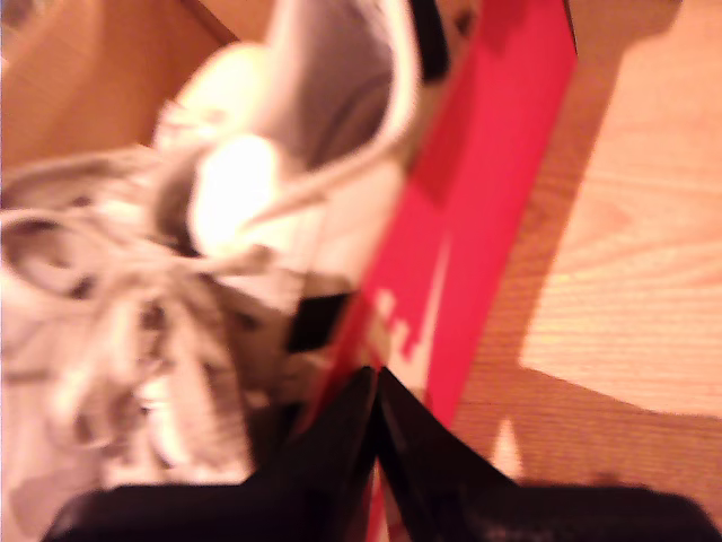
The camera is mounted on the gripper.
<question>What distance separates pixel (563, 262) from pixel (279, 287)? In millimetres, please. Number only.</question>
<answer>121</answer>
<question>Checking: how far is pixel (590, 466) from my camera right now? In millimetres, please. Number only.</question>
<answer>159</answer>
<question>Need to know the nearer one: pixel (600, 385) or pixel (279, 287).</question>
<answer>pixel (279, 287)</answer>
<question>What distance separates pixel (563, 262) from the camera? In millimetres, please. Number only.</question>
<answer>191</answer>
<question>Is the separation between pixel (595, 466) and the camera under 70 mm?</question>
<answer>No</answer>
